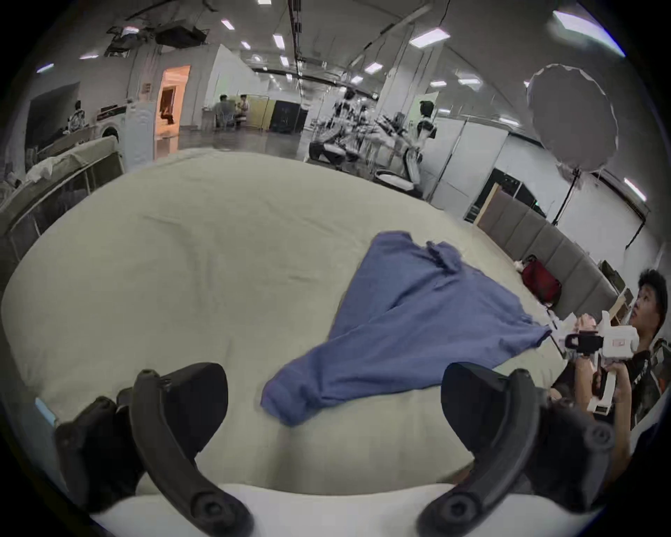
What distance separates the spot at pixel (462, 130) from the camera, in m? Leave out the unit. 2.404
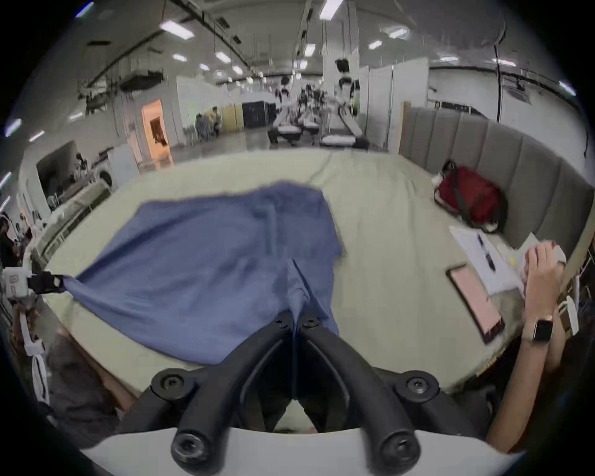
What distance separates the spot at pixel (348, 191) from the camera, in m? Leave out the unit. 0.484
